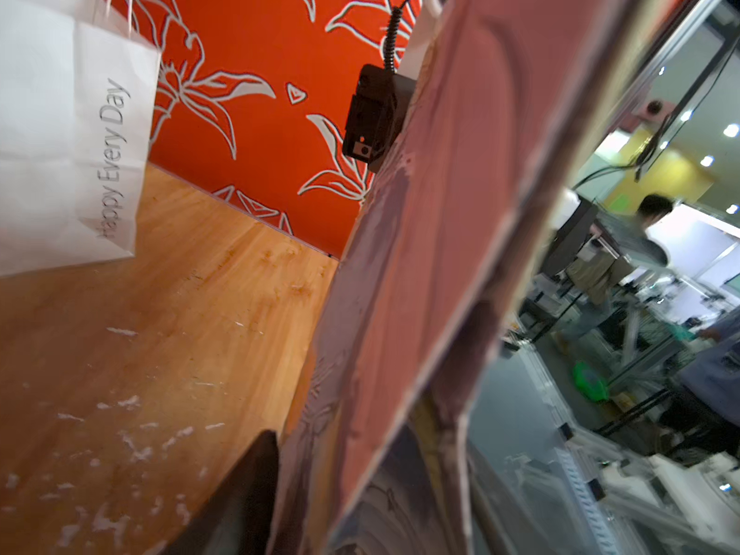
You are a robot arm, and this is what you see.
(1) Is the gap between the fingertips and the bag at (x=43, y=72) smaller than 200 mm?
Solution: No.
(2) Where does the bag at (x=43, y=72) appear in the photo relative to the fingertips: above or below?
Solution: Above.
